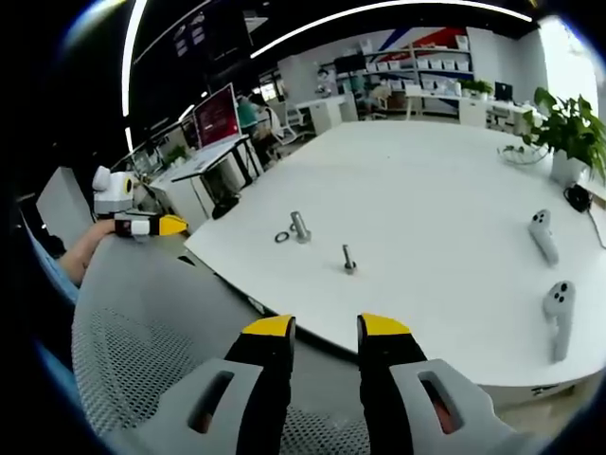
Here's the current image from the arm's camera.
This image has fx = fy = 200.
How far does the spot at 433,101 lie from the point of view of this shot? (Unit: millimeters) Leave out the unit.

3575

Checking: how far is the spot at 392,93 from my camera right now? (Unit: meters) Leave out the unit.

3.739

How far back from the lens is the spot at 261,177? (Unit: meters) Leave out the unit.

0.789

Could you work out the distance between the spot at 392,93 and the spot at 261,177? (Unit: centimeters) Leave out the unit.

464.0

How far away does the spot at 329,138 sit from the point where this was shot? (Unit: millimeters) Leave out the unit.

975

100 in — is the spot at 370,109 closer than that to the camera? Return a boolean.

False

